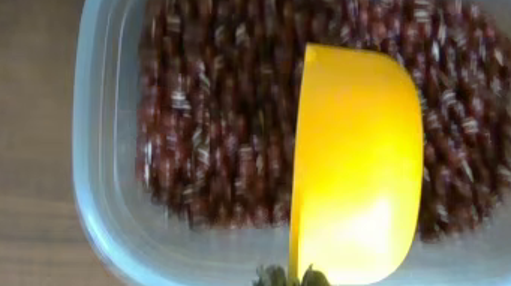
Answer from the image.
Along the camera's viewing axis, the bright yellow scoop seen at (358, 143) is 0.111 meters out.
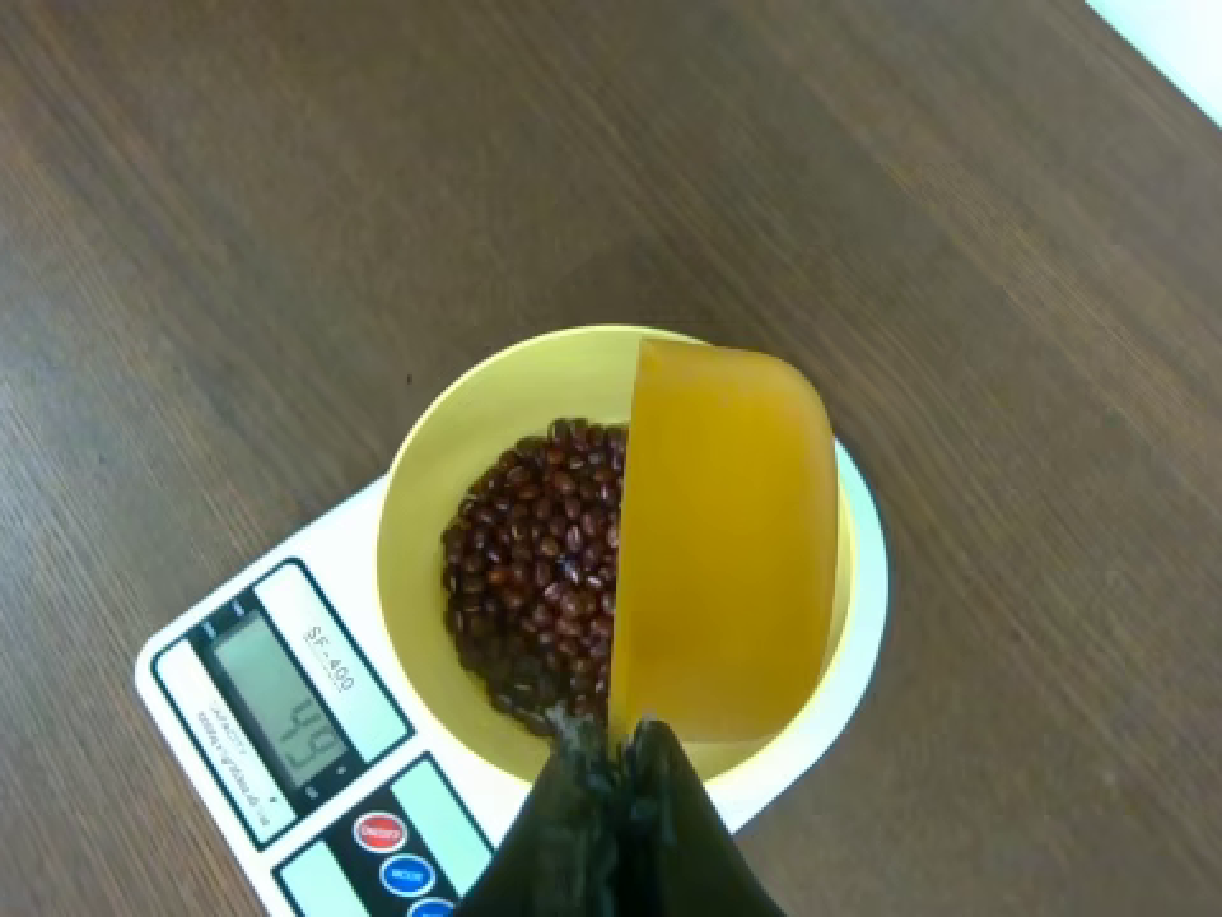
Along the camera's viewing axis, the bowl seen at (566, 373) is 0.231 meters out.
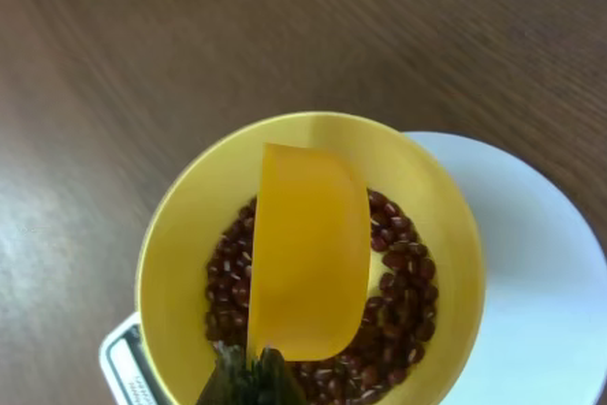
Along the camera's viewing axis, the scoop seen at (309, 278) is 0.109 meters out.
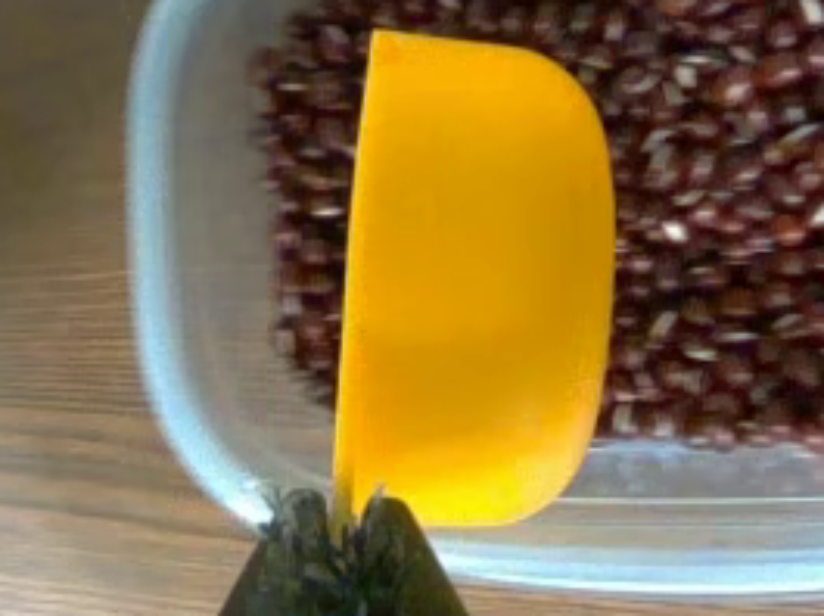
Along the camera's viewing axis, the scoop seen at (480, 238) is 0.110 meters out.
